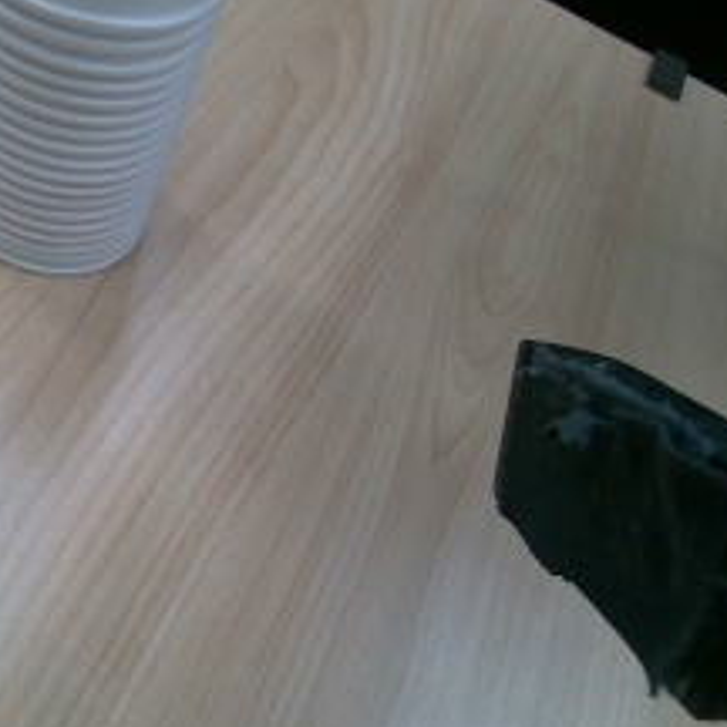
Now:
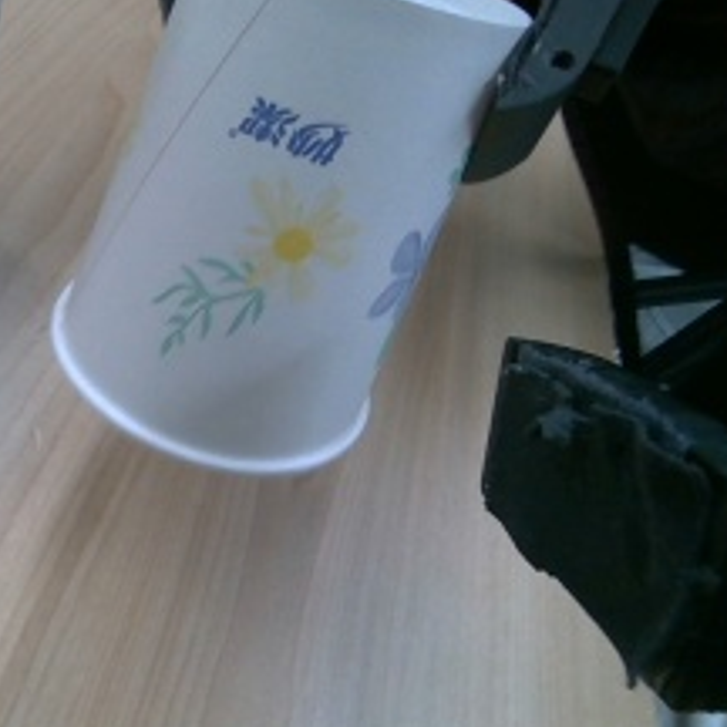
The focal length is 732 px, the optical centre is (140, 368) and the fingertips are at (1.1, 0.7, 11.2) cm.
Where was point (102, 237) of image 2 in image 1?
[271, 211]
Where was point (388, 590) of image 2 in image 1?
[517, 564]
